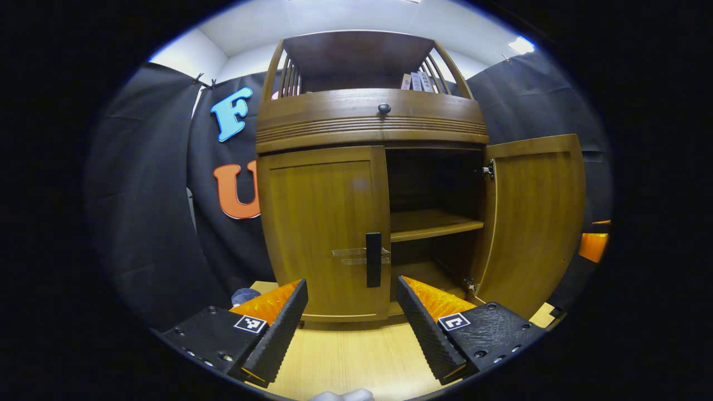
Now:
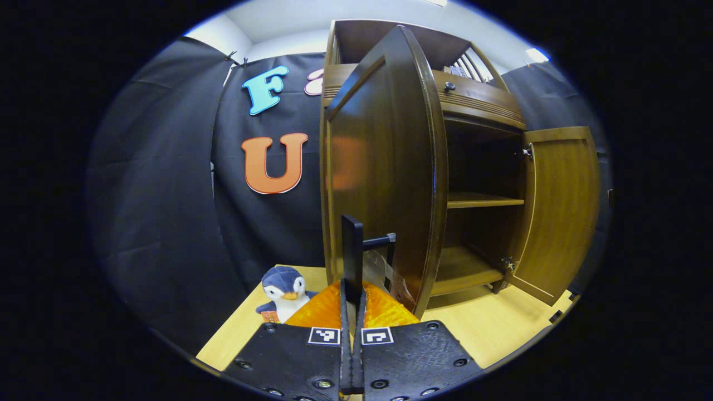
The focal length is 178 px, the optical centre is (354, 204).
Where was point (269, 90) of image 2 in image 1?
[235, 115]
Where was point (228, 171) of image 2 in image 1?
[205, 198]
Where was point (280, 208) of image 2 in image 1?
[254, 231]
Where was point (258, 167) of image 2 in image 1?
[230, 193]
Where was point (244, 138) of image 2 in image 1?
[216, 165]
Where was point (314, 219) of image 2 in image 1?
hidden
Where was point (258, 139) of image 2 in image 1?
[227, 166]
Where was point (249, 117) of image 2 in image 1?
[219, 143]
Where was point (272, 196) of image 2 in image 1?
[245, 221]
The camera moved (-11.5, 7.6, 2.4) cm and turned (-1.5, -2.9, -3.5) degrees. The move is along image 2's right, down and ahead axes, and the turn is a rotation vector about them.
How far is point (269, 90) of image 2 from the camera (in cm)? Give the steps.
In image 1: (235, 115)
Lens distortion: too large to triangulate
Depth by eye ≈ 63.7 cm
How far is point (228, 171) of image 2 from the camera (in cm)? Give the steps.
In image 1: (205, 198)
Lens distortion: too large to triangulate
Depth by eye ≈ 64.9 cm
